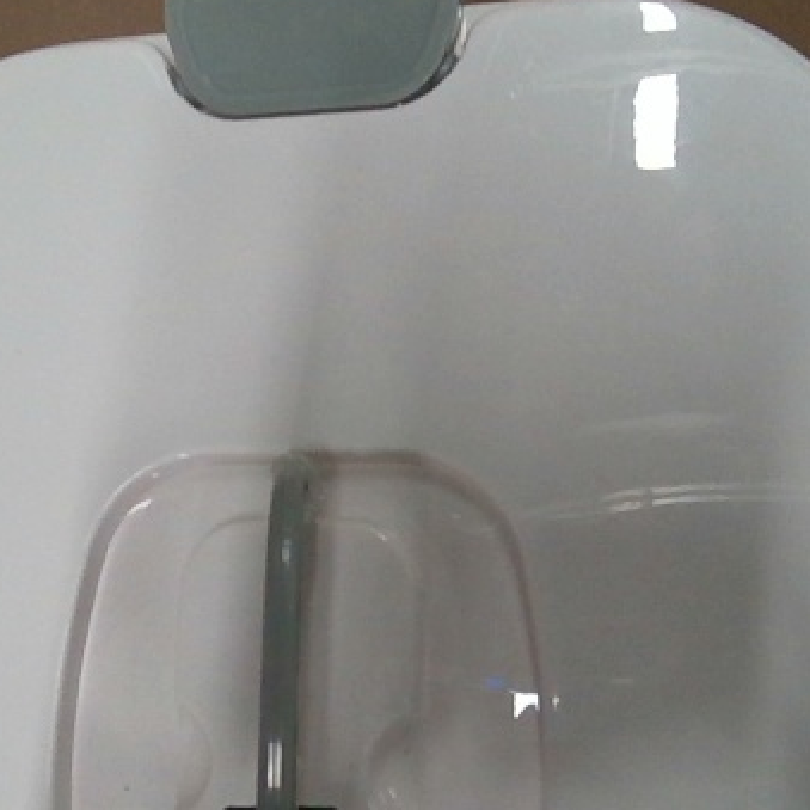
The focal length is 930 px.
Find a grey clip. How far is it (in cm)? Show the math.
Pixel: (340, 44)
Edges: (174, 61), (457, 31)
Size in the image = √((457 − 174)² + (61 − 31)²) = 285 px
Physical size ≈ 6.8 cm
Distance = focal length × physical size / size in the image = 930 × 6.8 / 285 = 22.2 cm
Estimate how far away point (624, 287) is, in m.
0.213
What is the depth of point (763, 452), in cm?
20.3
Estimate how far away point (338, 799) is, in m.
0.208
